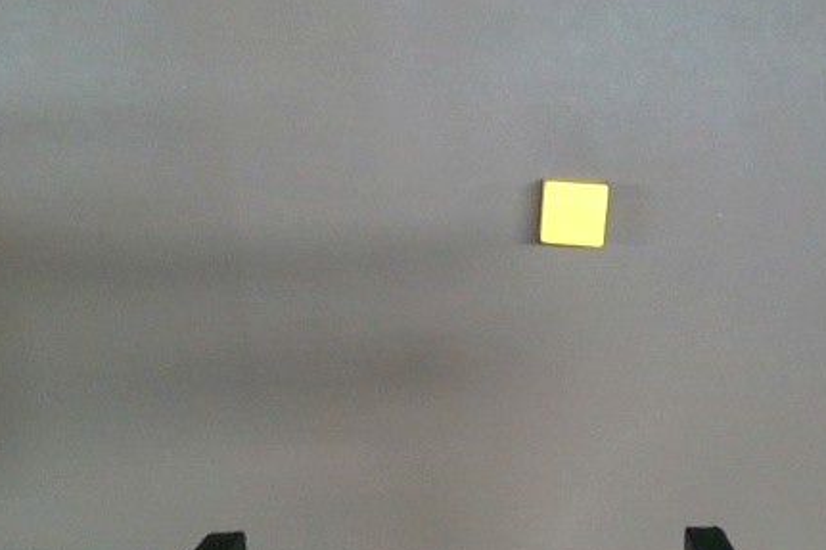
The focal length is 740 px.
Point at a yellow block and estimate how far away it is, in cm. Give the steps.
Position in the image: (573, 204)
Edges: (541, 211), (606, 215)
Apparent span = √((606 − 541)² + (215 − 211)²) = 65 px
Actual span ≈ 5.1 cm
Depth = focal length × actual span ÷ apparent span = 740 × 5.1 ÷ 65 = 58.1 cm
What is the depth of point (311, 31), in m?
0.60
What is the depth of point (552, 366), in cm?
65.4
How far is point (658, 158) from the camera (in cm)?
61.7
